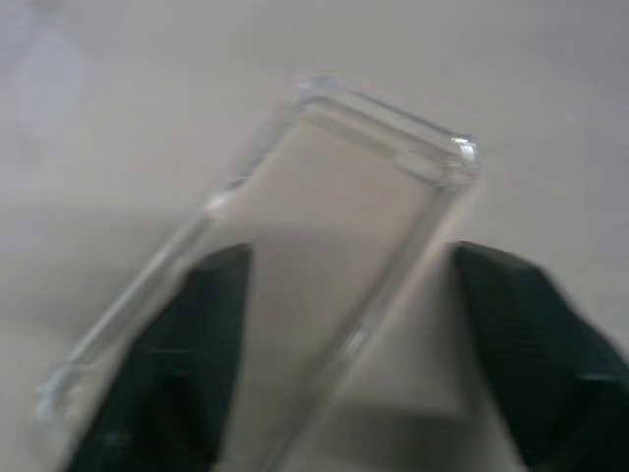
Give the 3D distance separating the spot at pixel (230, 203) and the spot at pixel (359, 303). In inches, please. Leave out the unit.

2

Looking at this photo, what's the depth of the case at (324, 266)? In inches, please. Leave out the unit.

4

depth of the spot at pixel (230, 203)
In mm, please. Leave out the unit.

111

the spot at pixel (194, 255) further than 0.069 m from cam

yes

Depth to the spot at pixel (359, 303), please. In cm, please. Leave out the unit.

10

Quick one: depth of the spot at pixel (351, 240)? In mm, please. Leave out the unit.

104

